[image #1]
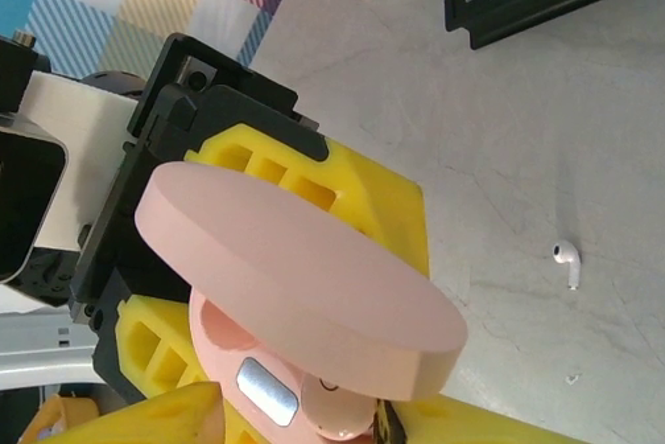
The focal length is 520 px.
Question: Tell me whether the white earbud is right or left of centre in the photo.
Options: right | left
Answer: right

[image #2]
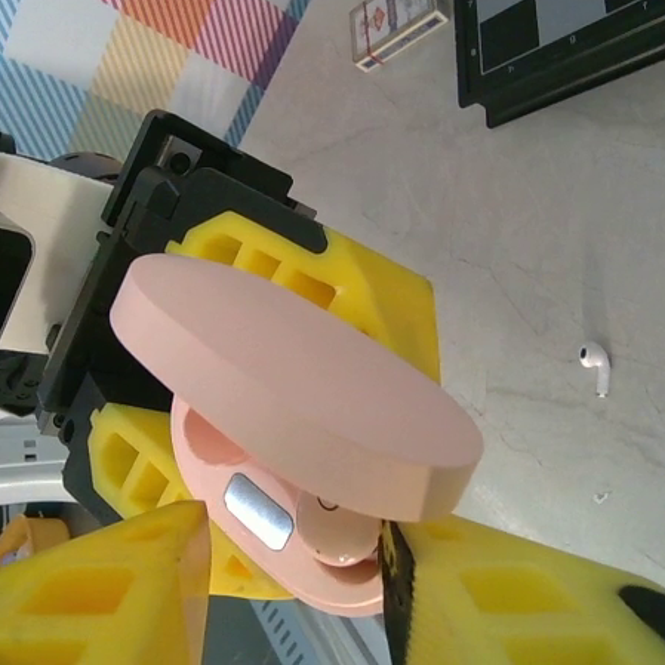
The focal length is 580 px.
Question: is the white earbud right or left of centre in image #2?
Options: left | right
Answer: right

